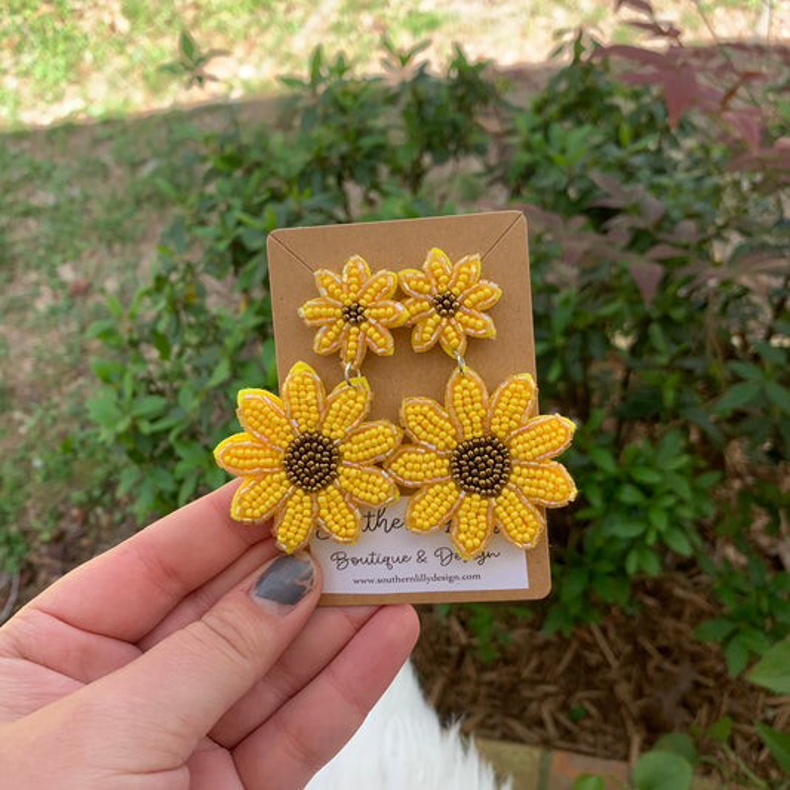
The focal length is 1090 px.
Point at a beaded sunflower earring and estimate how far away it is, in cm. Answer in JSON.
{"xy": [475, 427], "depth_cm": 34.7}
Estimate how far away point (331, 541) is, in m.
0.35
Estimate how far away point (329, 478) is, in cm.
34.8
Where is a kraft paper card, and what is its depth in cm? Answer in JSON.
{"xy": [402, 378], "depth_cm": 35.6}
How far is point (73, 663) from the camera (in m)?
0.36
